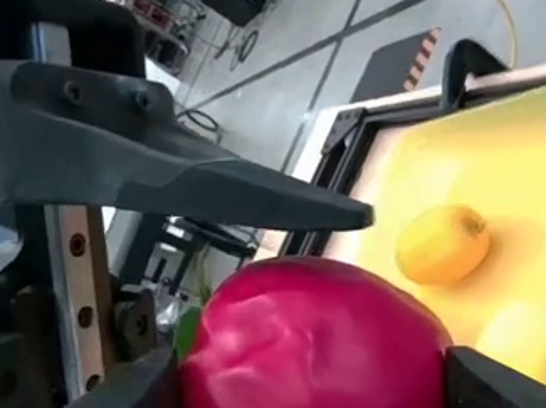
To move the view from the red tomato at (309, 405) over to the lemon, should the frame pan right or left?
Right
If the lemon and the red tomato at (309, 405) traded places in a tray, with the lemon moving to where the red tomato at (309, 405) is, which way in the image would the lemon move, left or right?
Left
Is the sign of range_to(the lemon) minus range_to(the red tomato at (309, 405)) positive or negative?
Positive
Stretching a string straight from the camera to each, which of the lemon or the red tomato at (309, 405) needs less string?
The red tomato
